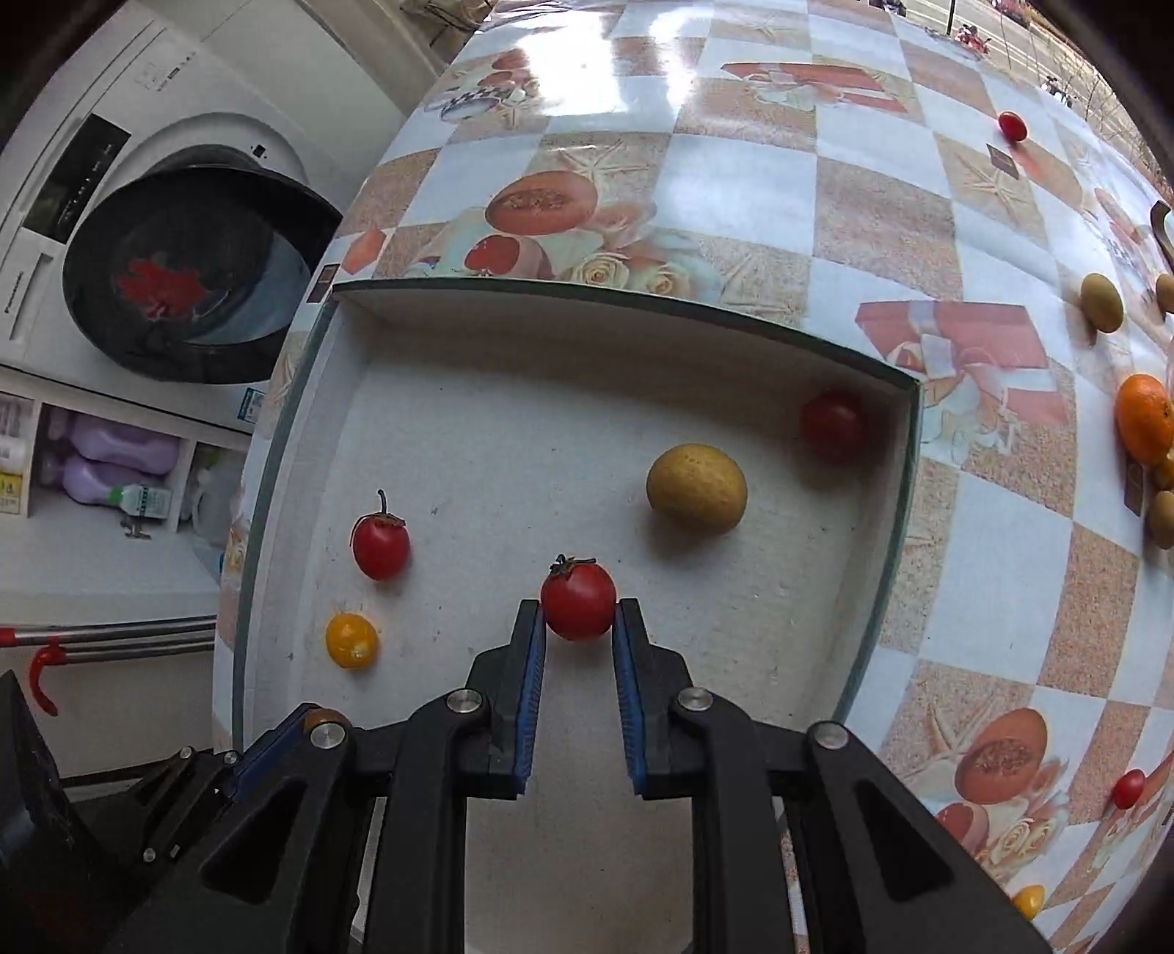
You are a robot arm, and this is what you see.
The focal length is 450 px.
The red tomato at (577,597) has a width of 2 cm.
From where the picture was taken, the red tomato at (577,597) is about 12 cm away.
